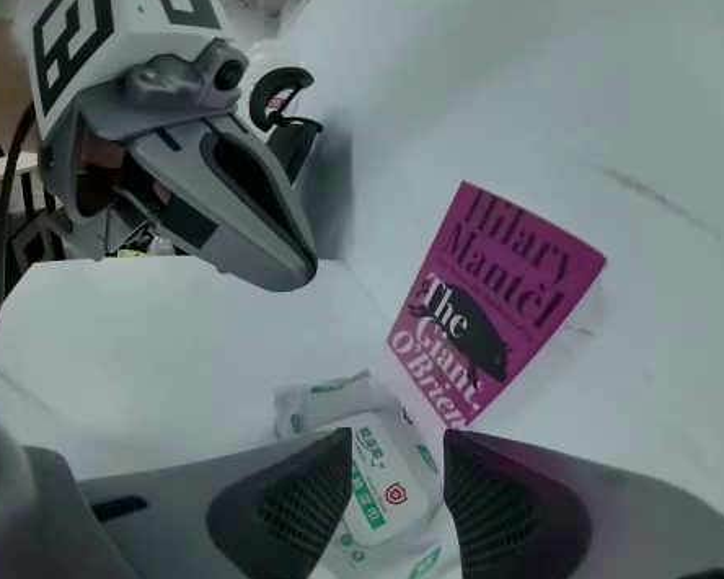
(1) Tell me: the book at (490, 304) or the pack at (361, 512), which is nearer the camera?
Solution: the pack
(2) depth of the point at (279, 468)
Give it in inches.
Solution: 2.4 inches
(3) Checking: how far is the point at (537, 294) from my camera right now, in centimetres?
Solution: 17.2 centimetres
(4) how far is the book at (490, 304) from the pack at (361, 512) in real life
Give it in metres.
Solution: 0.205 metres
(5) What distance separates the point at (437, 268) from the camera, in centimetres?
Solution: 27.1 centimetres
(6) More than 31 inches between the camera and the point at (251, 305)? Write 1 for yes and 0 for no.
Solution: 0
